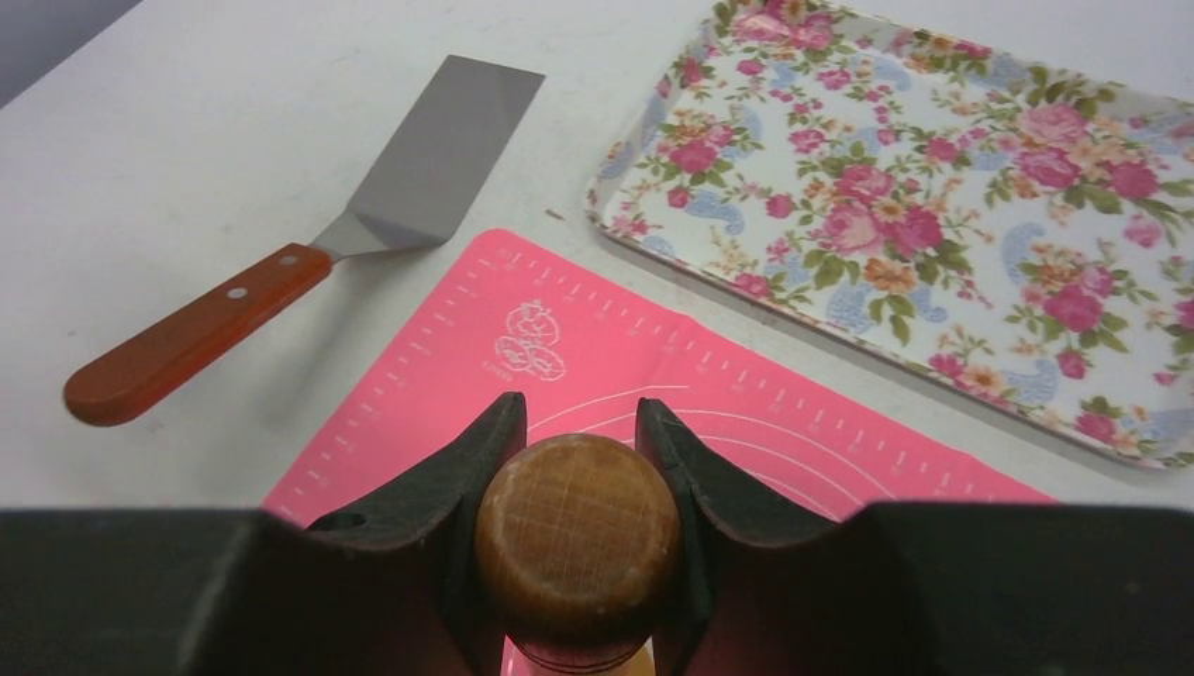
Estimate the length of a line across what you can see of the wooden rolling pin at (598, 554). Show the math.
Real size ≈ 2.7 cm
Endpoints: (476, 552), (677, 556)
Size in the image = sqrt((677 - 476)^2 + (556 - 552)^2) = 201 px
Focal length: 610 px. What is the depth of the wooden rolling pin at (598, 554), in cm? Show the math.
Depth = focal length * real size / size in the image = 610 * 2.7 / 201 = 8.2 cm
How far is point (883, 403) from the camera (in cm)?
27.9
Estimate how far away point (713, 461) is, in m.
0.100
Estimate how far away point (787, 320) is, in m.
0.302
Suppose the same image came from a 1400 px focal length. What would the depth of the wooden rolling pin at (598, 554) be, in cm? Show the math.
Depth = focal length * real size / size in the image = 1400 * 2.7 / 201 = 18.8 cm
